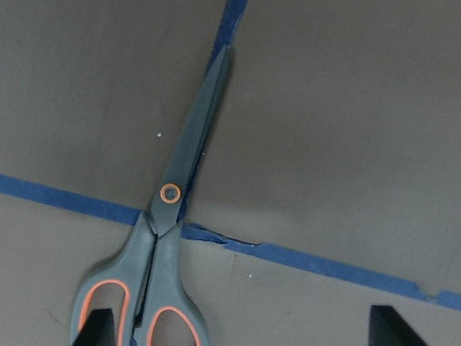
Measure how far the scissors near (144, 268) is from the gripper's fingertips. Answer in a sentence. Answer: The separation between the fingertips and the scissors near (144, 268) measures 8.9 centimetres.
